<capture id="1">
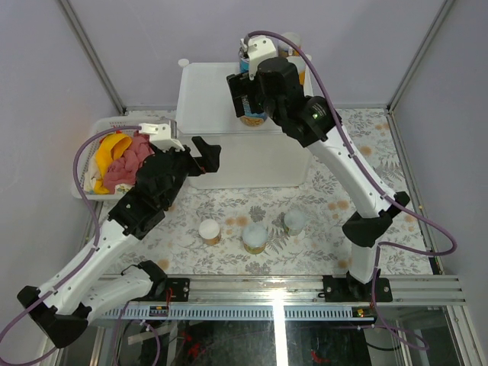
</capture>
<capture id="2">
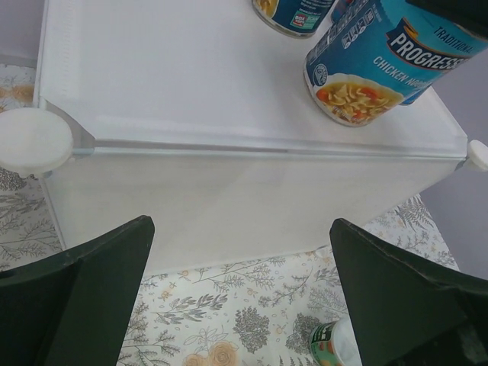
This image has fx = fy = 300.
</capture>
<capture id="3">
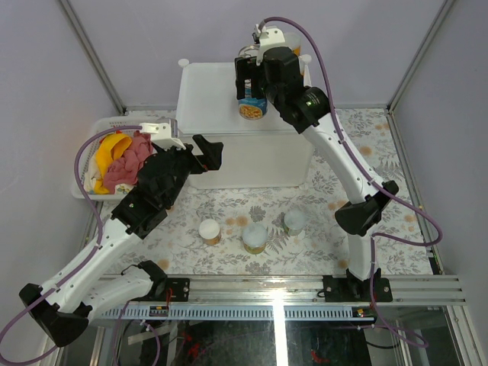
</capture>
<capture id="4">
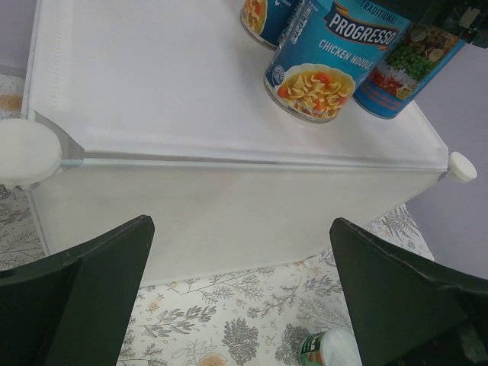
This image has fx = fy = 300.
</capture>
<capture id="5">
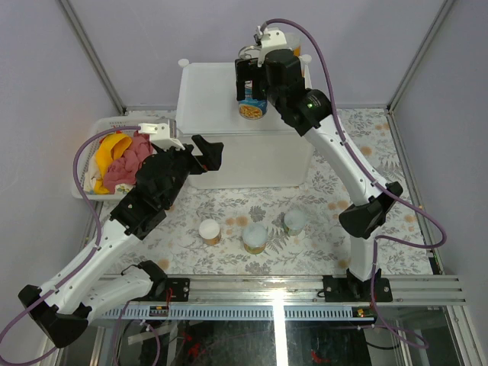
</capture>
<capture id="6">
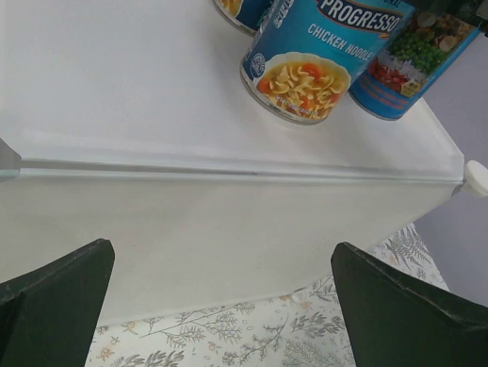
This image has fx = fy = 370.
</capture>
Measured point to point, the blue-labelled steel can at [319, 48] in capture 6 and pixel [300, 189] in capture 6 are 4 inches apart.
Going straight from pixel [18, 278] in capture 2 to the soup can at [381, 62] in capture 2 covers 9 inches.
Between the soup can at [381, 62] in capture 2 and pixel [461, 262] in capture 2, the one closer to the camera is the soup can at [381, 62] in capture 2.
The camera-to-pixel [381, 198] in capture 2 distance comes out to 14 inches.
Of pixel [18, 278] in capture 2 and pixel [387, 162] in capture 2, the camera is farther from pixel [387, 162] in capture 2.
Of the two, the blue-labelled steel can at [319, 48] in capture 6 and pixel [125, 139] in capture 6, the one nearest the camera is pixel [125, 139] in capture 6.
